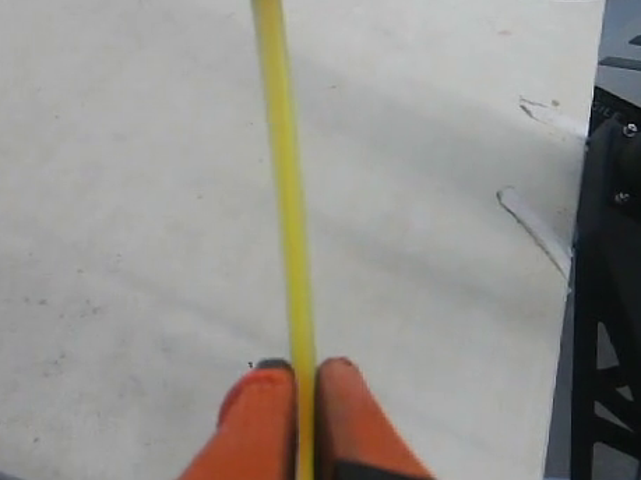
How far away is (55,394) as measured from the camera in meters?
0.318

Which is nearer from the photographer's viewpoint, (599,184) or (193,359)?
(193,359)

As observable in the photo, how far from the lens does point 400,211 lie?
444 millimetres

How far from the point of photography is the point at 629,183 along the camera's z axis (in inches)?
18.85

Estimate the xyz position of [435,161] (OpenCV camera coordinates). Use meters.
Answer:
(0.079, -0.055, 0.479)

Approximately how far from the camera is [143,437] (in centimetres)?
32.0

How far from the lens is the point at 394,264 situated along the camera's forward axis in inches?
16.59

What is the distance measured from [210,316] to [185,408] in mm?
51

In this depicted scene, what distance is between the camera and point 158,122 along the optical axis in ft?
1.376

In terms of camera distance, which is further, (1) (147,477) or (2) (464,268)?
(2) (464,268)

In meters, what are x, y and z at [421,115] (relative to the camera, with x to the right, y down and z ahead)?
(0.073, -0.091, 0.499)

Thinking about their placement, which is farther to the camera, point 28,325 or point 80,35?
point 80,35

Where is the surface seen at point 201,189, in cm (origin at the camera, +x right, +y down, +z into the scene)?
(-7.0, -3.0, 40.4)

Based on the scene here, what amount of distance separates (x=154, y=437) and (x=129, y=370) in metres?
0.035

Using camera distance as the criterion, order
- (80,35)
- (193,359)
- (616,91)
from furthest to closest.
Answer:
(616,91) → (80,35) → (193,359)

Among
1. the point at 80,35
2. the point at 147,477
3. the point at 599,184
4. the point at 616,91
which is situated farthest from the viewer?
the point at 616,91

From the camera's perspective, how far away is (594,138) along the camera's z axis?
20.82 inches

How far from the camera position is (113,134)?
404mm

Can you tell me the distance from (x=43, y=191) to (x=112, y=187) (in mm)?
36

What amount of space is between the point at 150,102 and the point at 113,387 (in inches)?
7.25

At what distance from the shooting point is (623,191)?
0.479 meters

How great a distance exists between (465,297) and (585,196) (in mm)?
138

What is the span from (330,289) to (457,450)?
10.9 centimetres
